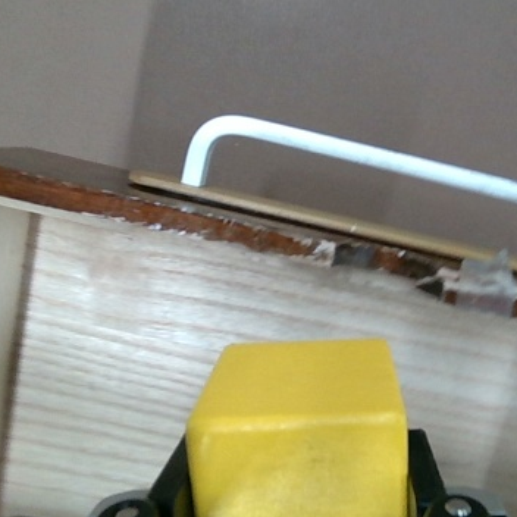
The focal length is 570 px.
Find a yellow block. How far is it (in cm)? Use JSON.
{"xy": [295, 475], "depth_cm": 12.8}
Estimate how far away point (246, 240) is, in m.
0.19
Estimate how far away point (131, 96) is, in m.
0.35
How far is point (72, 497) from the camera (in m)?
0.28
